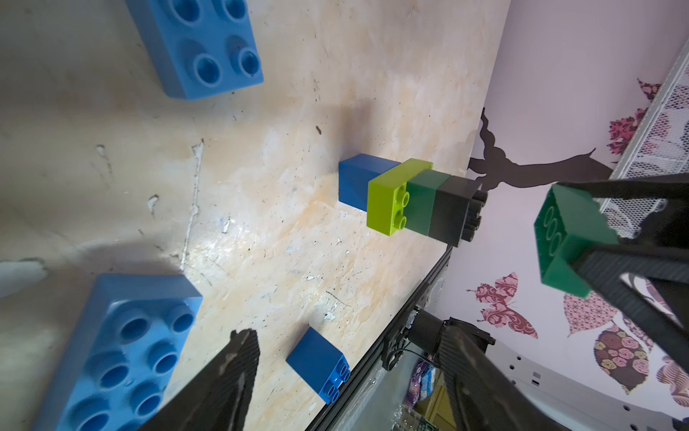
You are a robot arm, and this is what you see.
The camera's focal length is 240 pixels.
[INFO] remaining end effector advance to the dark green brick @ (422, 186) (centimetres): 8
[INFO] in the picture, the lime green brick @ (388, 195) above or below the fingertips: above
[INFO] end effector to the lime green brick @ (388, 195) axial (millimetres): 70
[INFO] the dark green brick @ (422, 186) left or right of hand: right
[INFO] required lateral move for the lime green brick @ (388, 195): right
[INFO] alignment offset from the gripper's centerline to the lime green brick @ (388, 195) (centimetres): right: 3, up: 3
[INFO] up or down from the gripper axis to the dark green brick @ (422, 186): up
